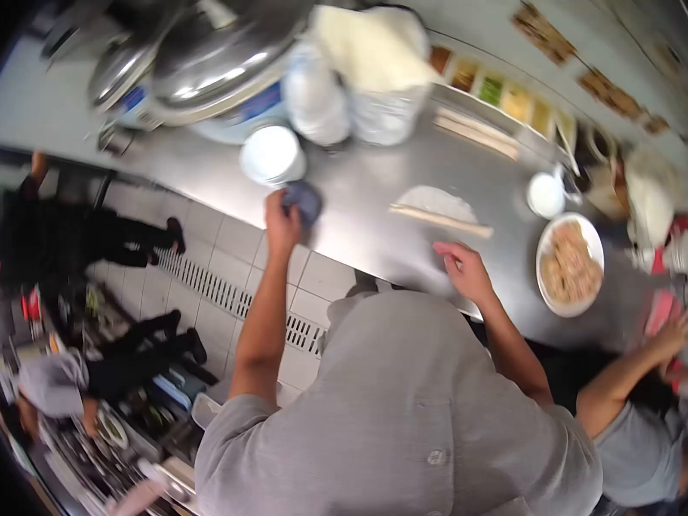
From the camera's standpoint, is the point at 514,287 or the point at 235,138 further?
the point at 514,287

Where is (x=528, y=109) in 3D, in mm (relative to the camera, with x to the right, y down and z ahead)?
(441, -366, 455)

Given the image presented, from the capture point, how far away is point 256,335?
401mm

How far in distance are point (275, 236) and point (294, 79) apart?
0.287 meters

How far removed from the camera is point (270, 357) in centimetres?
40.4

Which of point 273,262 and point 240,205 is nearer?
point 273,262

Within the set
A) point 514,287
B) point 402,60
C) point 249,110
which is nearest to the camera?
point 402,60

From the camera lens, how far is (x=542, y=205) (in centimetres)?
49.2

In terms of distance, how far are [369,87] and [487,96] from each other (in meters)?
0.403

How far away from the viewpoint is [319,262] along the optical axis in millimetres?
1500

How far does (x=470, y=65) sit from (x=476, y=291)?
57.9 centimetres

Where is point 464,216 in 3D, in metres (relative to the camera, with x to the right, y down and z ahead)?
(0.270, -0.093, 0.547)

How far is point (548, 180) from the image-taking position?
0.498m

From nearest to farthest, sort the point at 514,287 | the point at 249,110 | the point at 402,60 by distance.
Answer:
the point at 402,60
the point at 249,110
the point at 514,287

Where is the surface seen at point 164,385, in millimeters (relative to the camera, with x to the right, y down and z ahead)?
(-1098, 757, 1186)

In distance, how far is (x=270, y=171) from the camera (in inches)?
18.49

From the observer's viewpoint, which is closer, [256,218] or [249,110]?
[249,110]

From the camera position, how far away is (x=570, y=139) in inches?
17.30

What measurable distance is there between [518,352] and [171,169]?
3.407 ft

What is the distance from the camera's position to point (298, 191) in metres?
0.546

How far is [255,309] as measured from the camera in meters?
0.430

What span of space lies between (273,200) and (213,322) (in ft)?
4.514

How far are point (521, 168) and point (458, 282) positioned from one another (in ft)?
1.285
